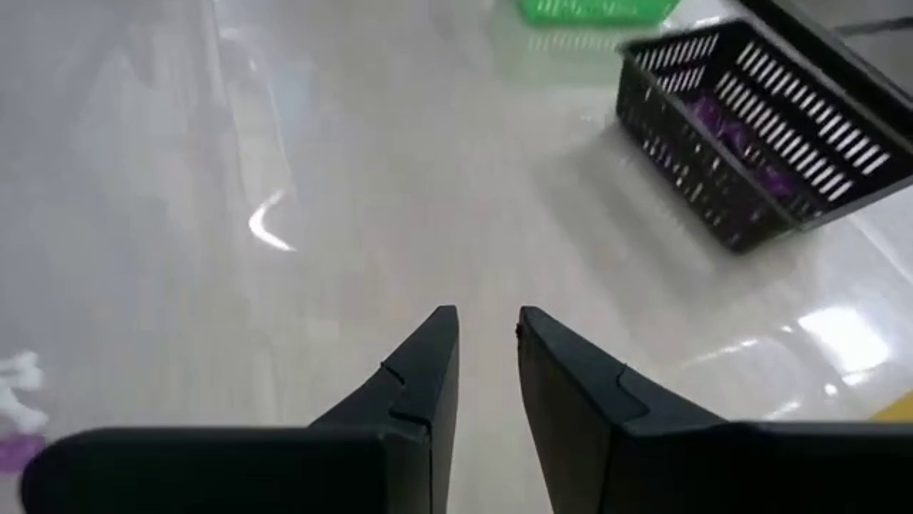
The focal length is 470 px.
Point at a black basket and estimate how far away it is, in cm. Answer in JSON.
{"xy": [816, 137], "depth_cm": 29.2}
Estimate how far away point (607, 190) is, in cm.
29.3
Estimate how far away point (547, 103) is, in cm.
33.2
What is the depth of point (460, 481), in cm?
19.7
